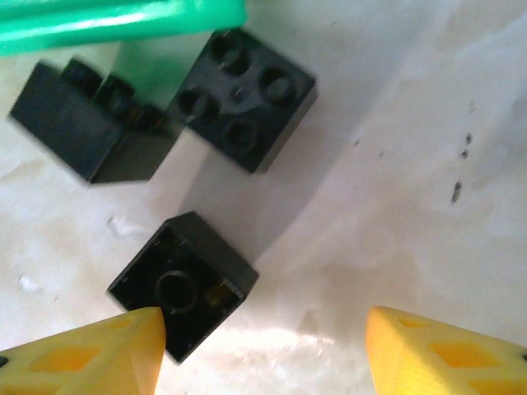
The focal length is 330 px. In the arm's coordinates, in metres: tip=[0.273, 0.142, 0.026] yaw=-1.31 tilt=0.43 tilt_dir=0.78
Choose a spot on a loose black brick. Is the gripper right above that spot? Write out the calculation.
Loose black brick: pixel (184, 284)
Where the gripper would land: (277, 298)
Offset right in the image ≈ -0.024 m
Offset up in the image ≈ 0.011 m
Image right, in the arm's axes = (cos(yaw), sin(yaw)) = (cos(-1.31), sin(-1.31)) = (0.258, -0.966)
Image up, in the arm's axes = (-sin(yaw), cos(yaw)) = (0.966, 0.258)
Move = offset right × image right + offset up × image up = -0.024 × (0.258, -0.966) + 0.011 × (0.966, 0.258) = (0.004, 0.026) m
Target = tip + move = (0.273, 0.142) + (0.004, 0.026) = (0.277, 0.168) m
Distance to move = √(0.004² + 0.026²) = 0.026 m
Lined up (within 0.02 m)? 0.026 ≥ 0.02, so no
